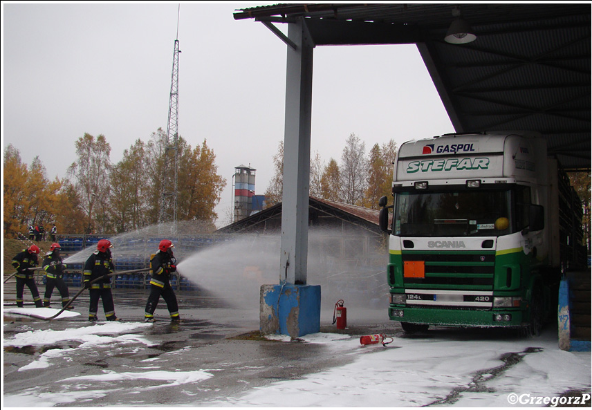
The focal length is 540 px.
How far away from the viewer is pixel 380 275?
20224 millimetres

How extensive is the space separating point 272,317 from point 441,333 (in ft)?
11.2

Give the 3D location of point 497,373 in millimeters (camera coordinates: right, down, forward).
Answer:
(2405, 2013, 6383)

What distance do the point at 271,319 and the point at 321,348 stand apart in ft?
4.66

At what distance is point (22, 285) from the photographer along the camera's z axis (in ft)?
50.0

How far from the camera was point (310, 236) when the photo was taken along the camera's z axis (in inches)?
1177

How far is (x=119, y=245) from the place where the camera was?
30.4 m

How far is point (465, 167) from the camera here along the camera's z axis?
9157mm

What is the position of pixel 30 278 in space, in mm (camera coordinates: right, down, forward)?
(-7495, 2092, 15159)

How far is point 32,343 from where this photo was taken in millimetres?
9049

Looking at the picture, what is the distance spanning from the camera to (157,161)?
181 ft

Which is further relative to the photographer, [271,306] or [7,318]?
[7,318]

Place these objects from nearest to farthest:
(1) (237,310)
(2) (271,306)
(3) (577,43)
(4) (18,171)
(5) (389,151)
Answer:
1. (2) (271,306)
2. (3) (577,43)
3. (1) (237,310)
4. (4) (18,171)
5. (5) (389,151)

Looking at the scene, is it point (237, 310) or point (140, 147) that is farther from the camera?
point (140, 147)

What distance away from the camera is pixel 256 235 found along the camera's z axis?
2730 cm

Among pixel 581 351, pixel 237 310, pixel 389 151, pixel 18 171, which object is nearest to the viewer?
pixel 581 351

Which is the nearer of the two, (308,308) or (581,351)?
(581,351)

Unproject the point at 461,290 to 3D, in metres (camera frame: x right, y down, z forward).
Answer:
(2.71, 1.40, 8.74)

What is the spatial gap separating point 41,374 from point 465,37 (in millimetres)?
8574

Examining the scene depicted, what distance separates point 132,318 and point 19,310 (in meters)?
3.04

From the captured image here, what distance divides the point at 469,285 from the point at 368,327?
3.38 meters

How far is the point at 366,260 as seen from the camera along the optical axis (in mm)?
25974

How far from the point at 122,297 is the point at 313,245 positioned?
35.9 ft
